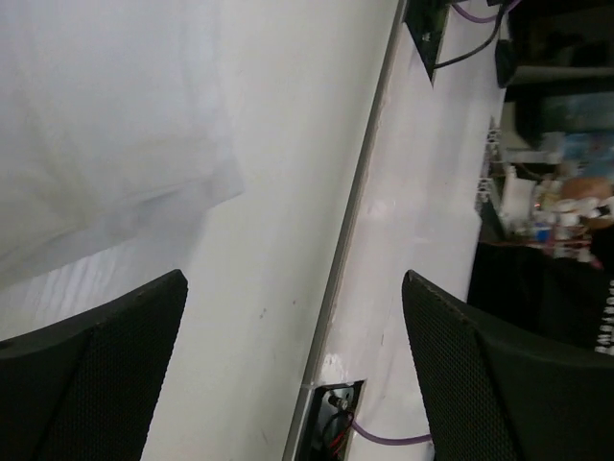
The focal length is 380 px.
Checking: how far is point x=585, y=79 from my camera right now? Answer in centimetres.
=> Roughly 340.3 centimetres
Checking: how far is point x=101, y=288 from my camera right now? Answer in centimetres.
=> Roughly 19.2 centimetres
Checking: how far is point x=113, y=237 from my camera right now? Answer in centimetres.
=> Roughly 19.4 centimetres
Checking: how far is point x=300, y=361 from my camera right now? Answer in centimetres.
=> Roughly 35.2 centimetres
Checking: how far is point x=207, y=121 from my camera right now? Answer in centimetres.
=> Roughly 23.4 centimetres
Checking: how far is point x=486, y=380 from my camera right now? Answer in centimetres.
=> Roughly 7.8 centimetres
